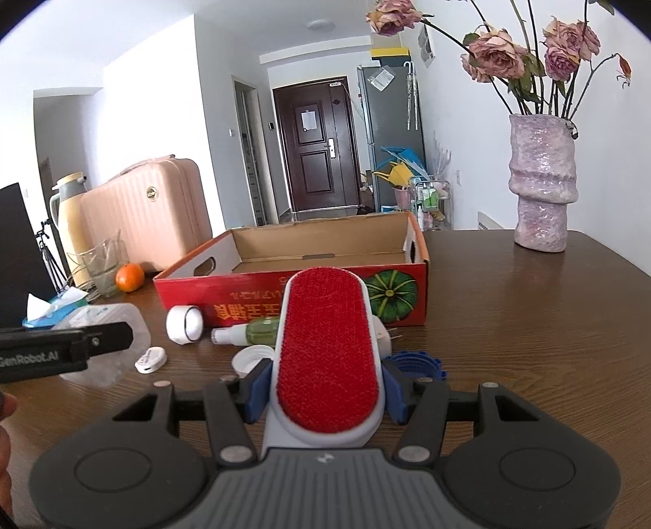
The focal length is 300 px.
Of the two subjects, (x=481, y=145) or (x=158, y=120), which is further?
(x=158, y=120)

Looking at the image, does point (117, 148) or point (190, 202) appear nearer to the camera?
point (190, 202)

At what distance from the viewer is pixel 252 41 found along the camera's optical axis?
2894 millimetres

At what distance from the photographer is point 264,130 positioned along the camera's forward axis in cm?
379.1

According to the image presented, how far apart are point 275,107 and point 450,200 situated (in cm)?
361.5

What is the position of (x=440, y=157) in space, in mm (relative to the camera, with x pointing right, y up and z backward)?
(866, 1049, -2045)

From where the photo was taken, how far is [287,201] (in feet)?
15.690

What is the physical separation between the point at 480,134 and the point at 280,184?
3.645m

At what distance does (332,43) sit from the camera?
3.272 meters

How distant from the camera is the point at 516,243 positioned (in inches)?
19.16

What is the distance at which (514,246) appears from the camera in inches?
18.90

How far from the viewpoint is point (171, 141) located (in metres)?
2.429

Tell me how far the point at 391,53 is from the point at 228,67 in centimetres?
184.1

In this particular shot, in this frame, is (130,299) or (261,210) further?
(261,210)

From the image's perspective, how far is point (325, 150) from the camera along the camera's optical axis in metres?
4.367

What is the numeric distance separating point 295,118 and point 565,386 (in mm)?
4938

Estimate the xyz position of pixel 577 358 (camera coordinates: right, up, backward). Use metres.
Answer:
(0.238, -0.062, -0.210)

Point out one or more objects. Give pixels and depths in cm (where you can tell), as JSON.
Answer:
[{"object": "green spray bottle", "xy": [254, 330], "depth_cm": 29.6}, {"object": "blue cap", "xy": [419, 361], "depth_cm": 23.3}, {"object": "red lint brush", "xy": [327, 350], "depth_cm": 13.5}, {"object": "white tape roll", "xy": [185, 325], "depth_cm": 31.3}, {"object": "small white case", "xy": [150, 360]}, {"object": "white cap", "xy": [252, 358]}]
